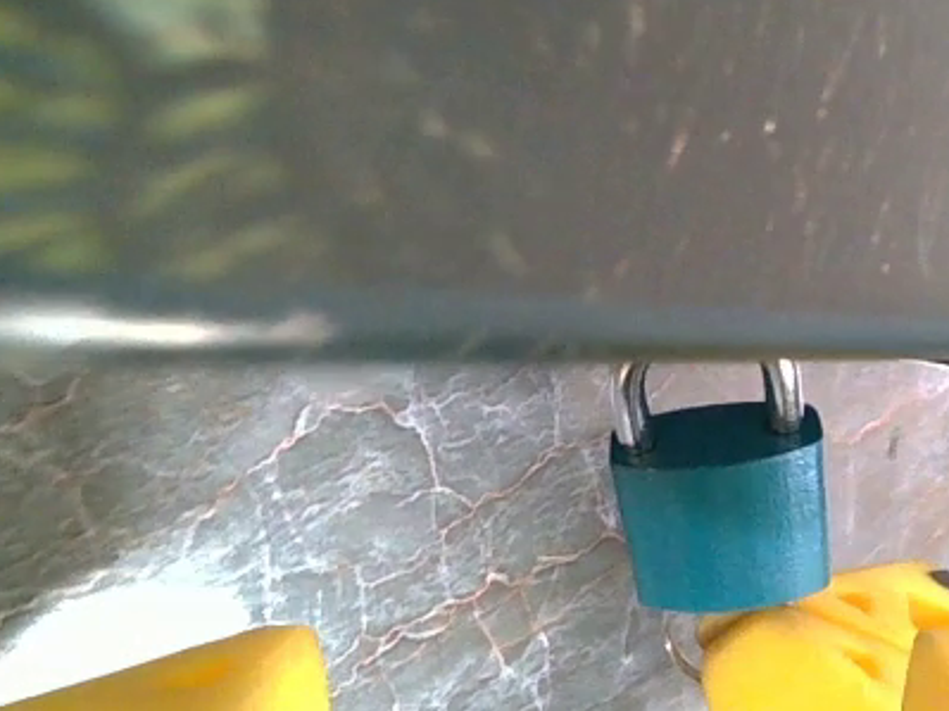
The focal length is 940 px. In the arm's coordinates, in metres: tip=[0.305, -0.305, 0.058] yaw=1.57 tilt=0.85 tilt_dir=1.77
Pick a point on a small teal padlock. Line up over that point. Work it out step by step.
Small teal padlock: pixel (721, 512)
Spot straight below the gripper: (357, 524)
Error right in the image ≈ 0.027 m
Error up in the image ≈ 0.005 m
Image right, in the arm's axes = (cos(yaw), sin(yaw)) = (cos(1.57), sin(1.57)) = (0.001, 1.000)
Image up, in the arm's axes = (-sin(yaw), cos(yaw)) = (-1.000, 0.001)
Move = error right × image right + error up × image up = 0.027 × (0.001, 1.000) + 0.005 × (-1.000, 0.001) = (-0.005, 0.027) m
Goal = tip + move = (0.305, -0.305) + (-0.005, 0.027) = (0.300, -0.278) m
Distance to move = √((-0.005)² + 0.027²) = 0.027 m
Already lined up (within 0.02 m)? 0.027 ≥ 0.02, so no
